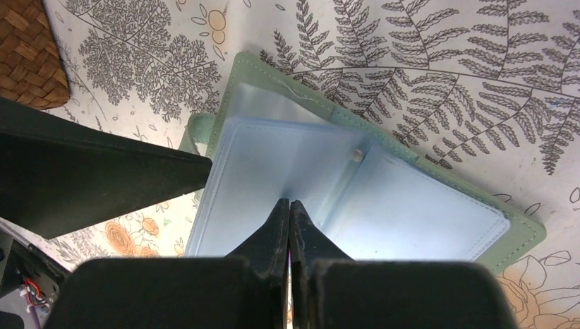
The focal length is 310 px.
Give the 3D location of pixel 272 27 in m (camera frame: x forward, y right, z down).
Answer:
(0.145, -0.008, -0.065)

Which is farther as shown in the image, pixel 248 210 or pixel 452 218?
pixel 248 210

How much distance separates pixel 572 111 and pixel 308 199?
109 millimetres

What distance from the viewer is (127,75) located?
0.201 m

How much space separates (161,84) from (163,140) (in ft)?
0.125

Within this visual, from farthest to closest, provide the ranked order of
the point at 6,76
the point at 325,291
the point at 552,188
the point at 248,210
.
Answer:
1. the point at 6,76
2. the point at 248,210
3. the point at 552,188
4. the point at 325,291

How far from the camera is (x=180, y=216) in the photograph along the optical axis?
0.230 meters

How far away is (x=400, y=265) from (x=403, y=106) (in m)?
0.111

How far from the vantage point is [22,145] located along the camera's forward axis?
90 millimetres

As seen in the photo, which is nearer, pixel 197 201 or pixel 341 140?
pixel 341 140

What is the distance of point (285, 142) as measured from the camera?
13.6cm

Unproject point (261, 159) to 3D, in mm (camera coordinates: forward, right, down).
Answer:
(141, -13, -2)

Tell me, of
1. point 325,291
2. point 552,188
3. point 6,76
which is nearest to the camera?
point 325,291

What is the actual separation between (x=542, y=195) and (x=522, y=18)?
0.068 meters

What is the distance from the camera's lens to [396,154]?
0.134 meters

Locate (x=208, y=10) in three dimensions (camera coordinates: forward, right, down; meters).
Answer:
(0.157, -0.042, -0.079)

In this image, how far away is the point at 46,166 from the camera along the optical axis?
98 millimetres

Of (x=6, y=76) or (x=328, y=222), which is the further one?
(x=6, y=76)

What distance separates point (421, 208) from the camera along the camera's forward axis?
0.138 metres

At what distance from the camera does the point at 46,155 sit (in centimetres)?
9.5

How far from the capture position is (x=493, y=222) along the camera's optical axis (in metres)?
0.126

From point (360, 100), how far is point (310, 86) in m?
0.025
